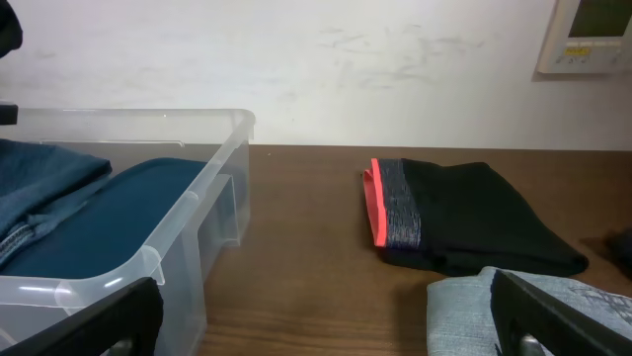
Picture-wise, does getting the teal garment located at (100, 237) to the blue garment located at (51, 176) require moving it down or up?
(1) down (2) up
Answer: 2
would moving the blue garment located at (51, 176) left put more distance between it and the gripper?
(1) Yes (2) No
Answer: 1
which way does the black garment located at (484, 228) need to move to get to the blue garment located at (51, 176)? left or right?
(1) right (2) left
Answer: 2
The teal garment located at (100, 237) is the destination. Which way should the black garment located at (484, 228) be pushed: left or right?
(1) left (2) right
Answer: 1
